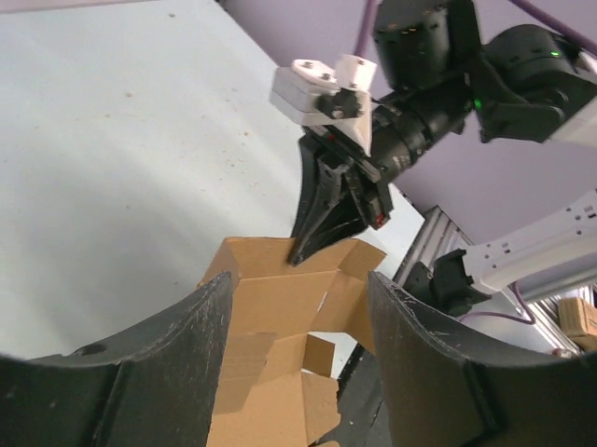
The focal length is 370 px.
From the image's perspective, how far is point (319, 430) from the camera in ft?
1.476

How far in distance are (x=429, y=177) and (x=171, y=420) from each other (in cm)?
85.8

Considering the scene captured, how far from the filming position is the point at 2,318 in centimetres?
35.5

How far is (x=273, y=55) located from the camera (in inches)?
35.16

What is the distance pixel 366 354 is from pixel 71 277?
413 millimetres

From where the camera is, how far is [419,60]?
0.270m

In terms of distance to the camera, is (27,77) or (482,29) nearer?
(27,77)

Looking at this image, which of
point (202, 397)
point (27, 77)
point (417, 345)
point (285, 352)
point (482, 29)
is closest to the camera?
point (417, 345)

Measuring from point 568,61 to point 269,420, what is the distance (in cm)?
45.4

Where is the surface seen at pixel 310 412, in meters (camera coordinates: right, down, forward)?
(0.010, 0.232, 0.453)

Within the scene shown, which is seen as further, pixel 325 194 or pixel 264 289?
pixel 264 289

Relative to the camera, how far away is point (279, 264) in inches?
13.61

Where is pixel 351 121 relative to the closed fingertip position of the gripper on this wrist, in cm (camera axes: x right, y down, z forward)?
(3.6, -9.0, 10.3)

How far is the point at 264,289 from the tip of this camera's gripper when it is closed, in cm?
20.6

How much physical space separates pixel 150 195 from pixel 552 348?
93.6 cm

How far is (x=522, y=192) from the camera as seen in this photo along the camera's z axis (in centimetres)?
76.8

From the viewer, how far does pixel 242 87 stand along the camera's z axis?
739 millimetres

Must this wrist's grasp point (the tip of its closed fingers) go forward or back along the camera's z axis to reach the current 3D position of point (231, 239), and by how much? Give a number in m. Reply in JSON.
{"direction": "forward", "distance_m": 0.142}

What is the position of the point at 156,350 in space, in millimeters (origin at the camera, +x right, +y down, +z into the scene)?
(-30, 26, 76)

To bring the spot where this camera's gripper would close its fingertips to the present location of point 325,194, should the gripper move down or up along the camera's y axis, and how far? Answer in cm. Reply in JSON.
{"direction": "up", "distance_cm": 4.4}

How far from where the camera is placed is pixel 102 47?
23.53 inches

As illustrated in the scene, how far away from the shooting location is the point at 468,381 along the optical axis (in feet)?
0.199

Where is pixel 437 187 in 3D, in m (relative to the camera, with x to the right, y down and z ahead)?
(0.323, -0.092, 0.861)

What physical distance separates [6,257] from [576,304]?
1173mm

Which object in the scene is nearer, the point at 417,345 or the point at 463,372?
the point at 463,372

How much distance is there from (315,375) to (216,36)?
0.710 metres

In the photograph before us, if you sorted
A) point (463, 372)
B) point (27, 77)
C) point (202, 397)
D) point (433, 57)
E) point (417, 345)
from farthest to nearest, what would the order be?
point (27, 77)
point (433, 57)
point (202, 397)
point (417, 345)
point (463, 372)
